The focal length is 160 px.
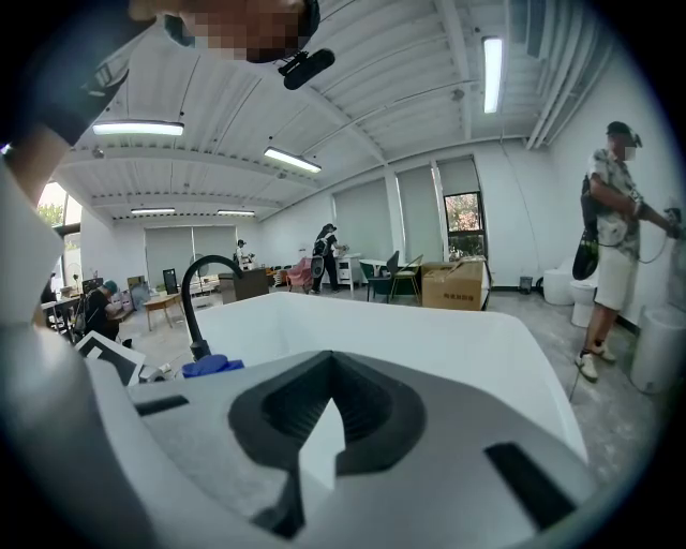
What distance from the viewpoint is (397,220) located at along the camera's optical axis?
319.7cm

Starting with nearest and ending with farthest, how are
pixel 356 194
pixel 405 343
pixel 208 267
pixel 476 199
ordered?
pixel 405 343
pixel 476 199
pixel 356 194
pixel 208 267

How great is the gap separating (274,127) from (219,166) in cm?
126.8

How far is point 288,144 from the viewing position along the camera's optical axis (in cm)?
229.2

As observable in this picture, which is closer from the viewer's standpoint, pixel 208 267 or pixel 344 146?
pixel 344 146

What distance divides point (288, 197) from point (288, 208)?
379mm

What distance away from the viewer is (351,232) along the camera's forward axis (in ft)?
12.93

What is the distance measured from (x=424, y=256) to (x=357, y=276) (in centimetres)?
151.3

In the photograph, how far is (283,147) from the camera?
7.733ft

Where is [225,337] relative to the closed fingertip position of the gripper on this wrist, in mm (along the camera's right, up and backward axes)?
(-750, -387, -833)

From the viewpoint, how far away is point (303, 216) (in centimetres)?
461.9

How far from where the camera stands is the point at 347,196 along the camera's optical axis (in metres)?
3.82

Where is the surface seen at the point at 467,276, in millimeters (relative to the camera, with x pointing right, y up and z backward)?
(1503, -37, -1561)

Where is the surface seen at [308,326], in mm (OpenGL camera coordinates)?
(-207, -391, -1138)

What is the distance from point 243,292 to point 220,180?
2877 millimetres

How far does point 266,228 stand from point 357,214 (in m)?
3.71

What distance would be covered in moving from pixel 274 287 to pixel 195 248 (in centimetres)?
308.1

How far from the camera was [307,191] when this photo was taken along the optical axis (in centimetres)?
422.9

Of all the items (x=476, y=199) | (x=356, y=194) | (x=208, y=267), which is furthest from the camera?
(x=208, y=267)

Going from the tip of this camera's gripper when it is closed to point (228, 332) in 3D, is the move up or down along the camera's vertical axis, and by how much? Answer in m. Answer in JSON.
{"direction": "down", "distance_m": 0.360}

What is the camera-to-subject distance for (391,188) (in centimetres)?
312.3

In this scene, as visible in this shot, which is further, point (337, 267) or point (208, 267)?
point (208, 267)

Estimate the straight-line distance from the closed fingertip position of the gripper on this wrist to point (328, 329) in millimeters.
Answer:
966

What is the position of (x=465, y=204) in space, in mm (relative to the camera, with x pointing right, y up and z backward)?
(2478, 1319, -2493)

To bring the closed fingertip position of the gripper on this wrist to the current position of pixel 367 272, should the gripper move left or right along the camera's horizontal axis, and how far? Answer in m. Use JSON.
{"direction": "right", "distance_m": 0.591}

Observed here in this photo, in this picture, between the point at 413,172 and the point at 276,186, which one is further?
the point at 276,186

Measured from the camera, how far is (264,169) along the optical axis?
279.4 cm
